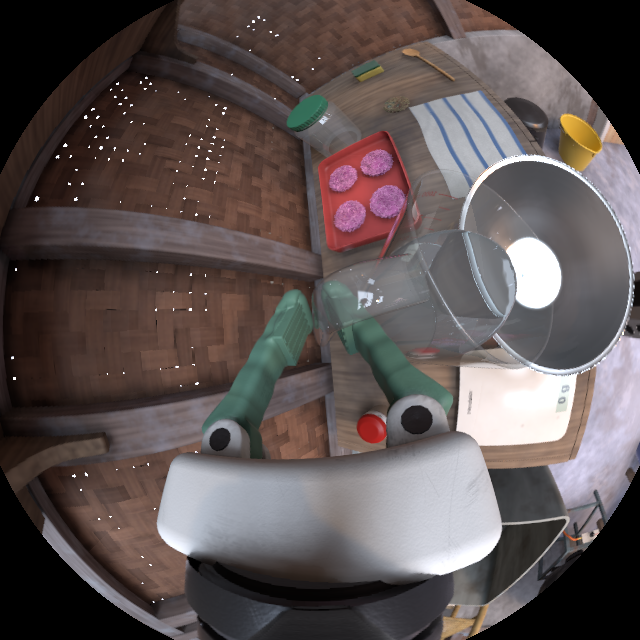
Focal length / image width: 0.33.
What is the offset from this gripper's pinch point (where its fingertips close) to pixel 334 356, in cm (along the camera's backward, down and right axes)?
(-32.3, 9.0, 3.4)

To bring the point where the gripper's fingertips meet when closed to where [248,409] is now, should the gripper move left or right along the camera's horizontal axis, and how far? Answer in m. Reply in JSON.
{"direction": "left", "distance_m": 0.027}

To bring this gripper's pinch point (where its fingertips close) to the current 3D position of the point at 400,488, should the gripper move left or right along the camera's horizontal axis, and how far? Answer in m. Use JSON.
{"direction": "right", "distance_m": 0.017}

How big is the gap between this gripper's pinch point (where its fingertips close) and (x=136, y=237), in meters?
0.28

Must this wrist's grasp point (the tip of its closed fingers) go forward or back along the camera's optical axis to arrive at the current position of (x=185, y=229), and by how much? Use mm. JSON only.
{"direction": "forward", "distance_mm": 126}

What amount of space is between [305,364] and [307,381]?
95 mm

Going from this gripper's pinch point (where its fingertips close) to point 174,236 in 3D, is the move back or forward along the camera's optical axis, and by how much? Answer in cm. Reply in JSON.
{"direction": "forward", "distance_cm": 11.3}

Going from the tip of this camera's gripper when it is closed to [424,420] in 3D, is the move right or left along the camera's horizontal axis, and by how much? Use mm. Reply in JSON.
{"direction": "right", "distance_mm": 31}

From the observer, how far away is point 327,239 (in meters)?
0.43

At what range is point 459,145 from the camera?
0.25m

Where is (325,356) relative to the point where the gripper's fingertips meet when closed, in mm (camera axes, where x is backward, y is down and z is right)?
(-403, 104, 16)

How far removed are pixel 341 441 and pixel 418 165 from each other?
2.070 ft

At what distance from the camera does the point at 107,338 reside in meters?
0.20

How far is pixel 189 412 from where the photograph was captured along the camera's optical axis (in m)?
0.24

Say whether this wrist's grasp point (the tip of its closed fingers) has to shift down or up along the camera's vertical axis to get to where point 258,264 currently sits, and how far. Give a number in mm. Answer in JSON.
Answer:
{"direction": "up", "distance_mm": 94}

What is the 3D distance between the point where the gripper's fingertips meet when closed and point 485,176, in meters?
0.26

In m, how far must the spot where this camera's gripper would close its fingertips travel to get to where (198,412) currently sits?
0.26

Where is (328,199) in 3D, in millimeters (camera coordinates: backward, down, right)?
(-449, -288, 20)

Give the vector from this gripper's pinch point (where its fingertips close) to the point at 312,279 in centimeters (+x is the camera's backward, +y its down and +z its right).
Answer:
(-40.1, -9.4, -1.7)

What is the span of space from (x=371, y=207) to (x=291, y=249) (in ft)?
0.63
